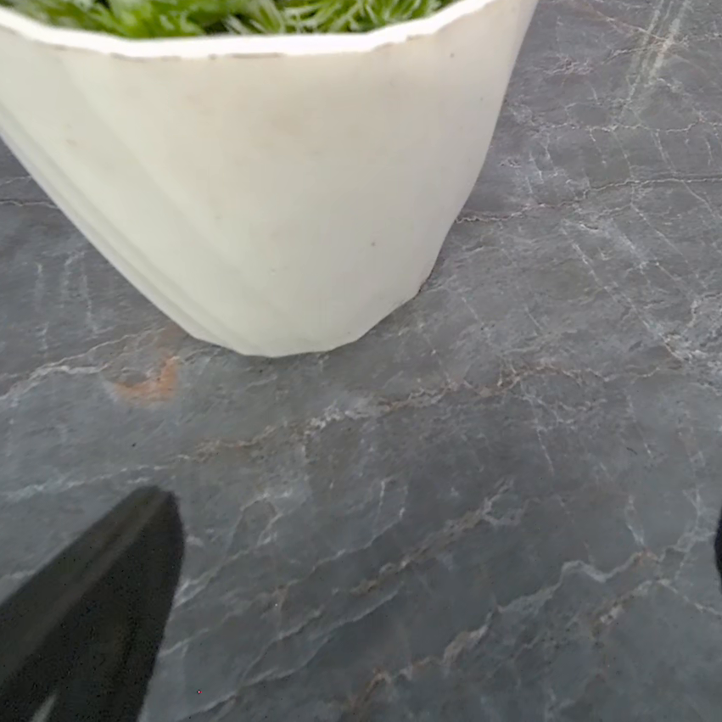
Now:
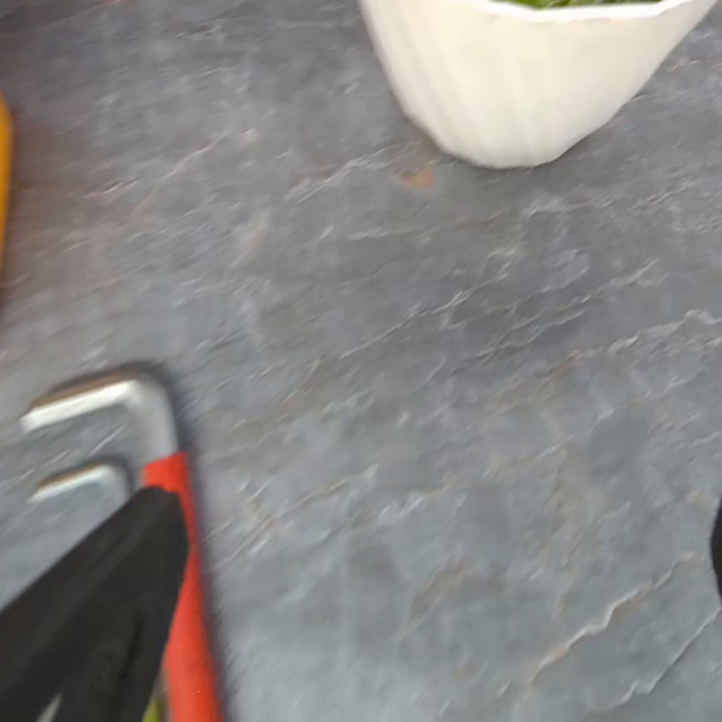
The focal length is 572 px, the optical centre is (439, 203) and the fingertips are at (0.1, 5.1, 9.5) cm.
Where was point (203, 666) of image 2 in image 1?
out of view
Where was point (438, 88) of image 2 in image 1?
[92, 220]
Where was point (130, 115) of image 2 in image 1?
out of view
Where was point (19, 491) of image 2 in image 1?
out of view
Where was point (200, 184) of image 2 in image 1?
out of view
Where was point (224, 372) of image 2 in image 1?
out of view
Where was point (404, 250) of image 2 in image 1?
[103, 510]
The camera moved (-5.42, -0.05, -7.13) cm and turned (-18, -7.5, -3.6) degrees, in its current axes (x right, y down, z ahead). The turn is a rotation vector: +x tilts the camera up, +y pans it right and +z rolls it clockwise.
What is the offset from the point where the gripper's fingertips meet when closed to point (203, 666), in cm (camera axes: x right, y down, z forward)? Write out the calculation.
In image 1: out of view, so can't triangulate
Depth ≈ 18.9 cm
Right of the camera ≈ -7.8 cm
Down from the camera ≈ 14.3 cm
Offset = (right, down, depth) - fingertips = (-7.8, 14.3, 18.9) - (0.1, 5.1, 9.5) = (-7.9, 9.2, 9.4) cm
Is that point where the fingertips would close? no
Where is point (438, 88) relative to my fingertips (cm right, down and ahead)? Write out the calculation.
In image 1: (92, 220)
Lens distortion: small
With the camera's turn undone = (92, 220) rotated by (18, 7.5, 3.6) degrees = (180, 21)
Disparity in x = 180 - 438 = -258 px
Pixels from centre = 180 - 439 = -259 px
Depth = (focal length × move right - pixels from centre × move ahead) / disparity = (572 × (-5.42) - (-259) × (-7.13)) / (-258) = (-3100.24 - 1846.67) / (-258) = -4946.91 / (-258) = 19.2 cm
Right of the camera ≈ 0.0 cm
Down from the camera ≈ -3.6 cm
Offset = (right, down, depth) - fingertips = (0.0, -3.6, 19.2) - (0.1, 5.1, 9.5) = (-0.1, -8.7, 9.7) cm
Is that point where the fingertips would close? no
